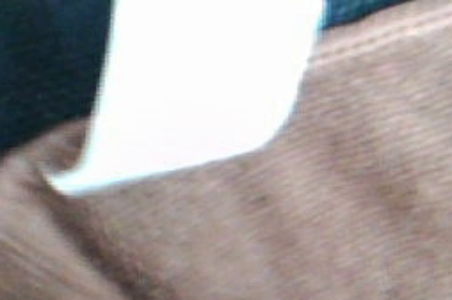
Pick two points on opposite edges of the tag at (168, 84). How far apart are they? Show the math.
Actual size ≈ 2.7 cm
Opposite edges: (101, 63), (286, 123)
Apparent size = √((286 - 101)² + (123 - 63)²) = 194 px
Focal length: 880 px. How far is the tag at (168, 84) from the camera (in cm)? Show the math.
Depth = focal length · actual size / apparent size = 880 · 2.7 / 194 = 12.2 cm
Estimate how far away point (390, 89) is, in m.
0.124
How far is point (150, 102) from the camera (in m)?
0.111
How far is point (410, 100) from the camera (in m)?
0.125
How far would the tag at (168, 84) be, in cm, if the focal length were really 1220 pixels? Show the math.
Depth = focal length · actual size / apparent size = 1220 · 2.7 / 194 = 17.0 cm
